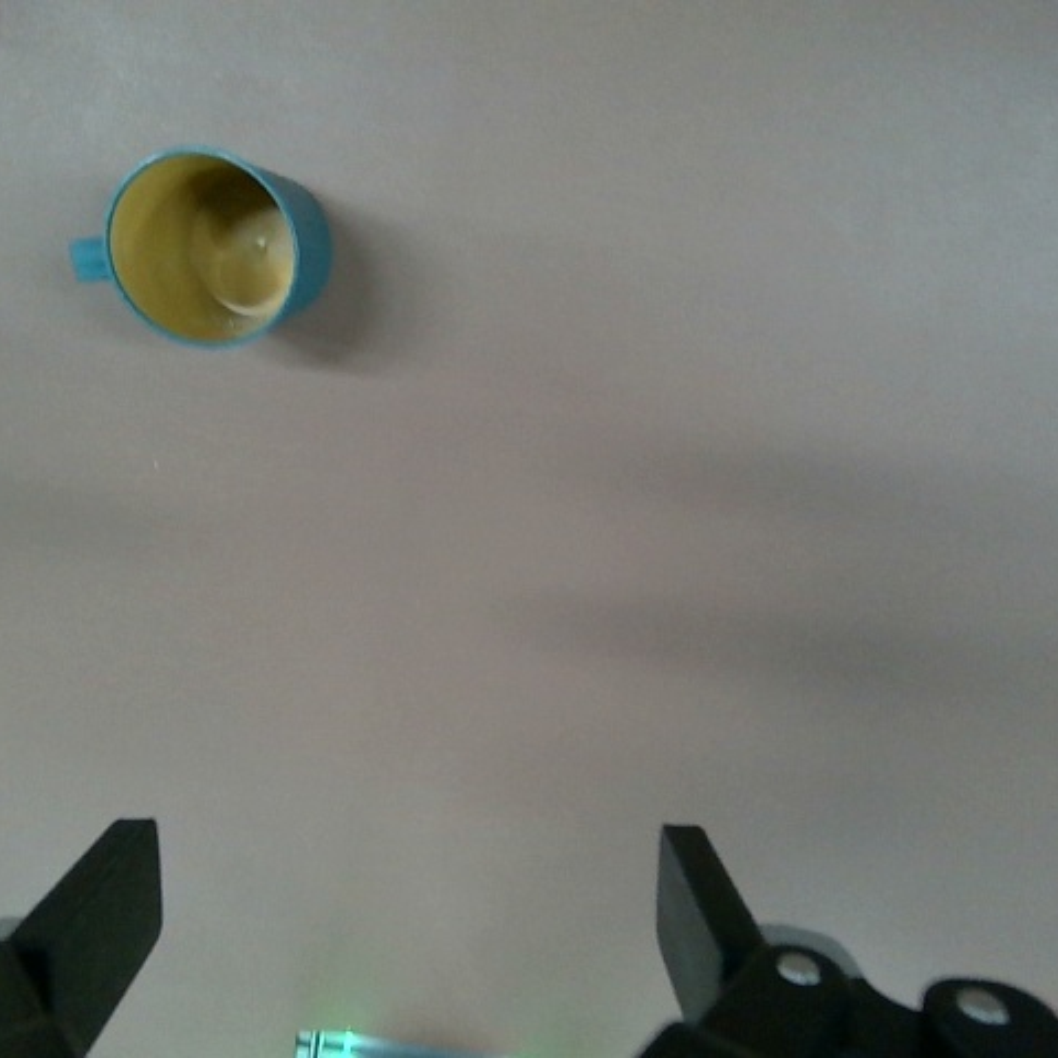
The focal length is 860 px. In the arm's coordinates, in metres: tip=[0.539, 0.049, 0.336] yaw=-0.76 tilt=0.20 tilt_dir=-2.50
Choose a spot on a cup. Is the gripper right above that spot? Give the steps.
Cup: at (212, 243)
Going straight down, the gripper lands at: (469, 457)
Offset right in the image ≈ -0.132 m
Offset up in the image ≈ 0.114 m
Image right, in the arm's axes = (cos(yaw), sin(yaw)) = (cos(-0.76), sin(-0.76)) = (0.725, -0.689)
Image up, in the arm's axes = (-sin(yaw), cos(yaw)) = (0.689, 0.725)
Move = offset right * image right + offset up * image up = -0.132 * (0.725, -0.689) + 0.114 * (0.689, 0.725) = (-0.017, 0.174) m
Target = tip + move = (0.539, 0.049) + (-0.017, 0.174) = (0.522, 0.223) m
Length of the move = sqrt((-0.017)^2 + 0.174^2) = 0.175 m
Lined up (within 0.02 m)? 0.175 >= 0.02, so no
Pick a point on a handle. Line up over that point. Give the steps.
Handle: at (84, 252)
Going straight down, the gripper lands at: (469, 457)
Offset right in the image ≈ -0.164 m
Offset up in the image ≈ 0.110 m
Image right, in the arm's axes = (cos(yaw), sin(yaw)) = (cos(-0.76), sin(-0.76)) = (0.725, -0.689)
Image up, in the arm's axes = (-sin(yaw), cos(yaw)) = (0.689, 0.725)
Move = offset right * image right + offset up * image up = -0.164 * (0.725, -0.689) + 0.110 * (0.689, 0.725) = (-0.043, 0.193) m
Target = tip + move = (0.539, 0.049) + (-0.043, 0.193) = (0.496, 0.242) m
Length of the move = sqrt((-0.043)^2 + 0.193^2) = 0.198 m
Lined up already (within 0.02 m)? 0.198 >= 0.02, so no
